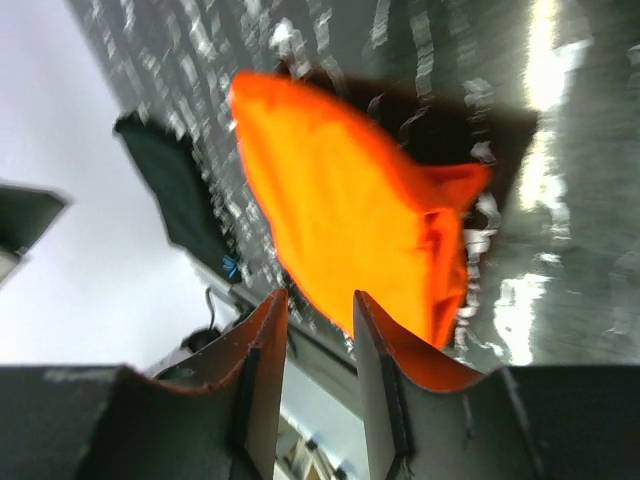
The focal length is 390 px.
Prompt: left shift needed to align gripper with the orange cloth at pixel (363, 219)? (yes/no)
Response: no

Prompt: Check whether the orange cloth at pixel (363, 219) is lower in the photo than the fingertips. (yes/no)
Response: No.

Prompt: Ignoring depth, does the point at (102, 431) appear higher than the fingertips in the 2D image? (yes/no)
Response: No.

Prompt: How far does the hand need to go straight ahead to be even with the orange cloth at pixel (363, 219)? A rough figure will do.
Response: 0.09 m along the approach axis.

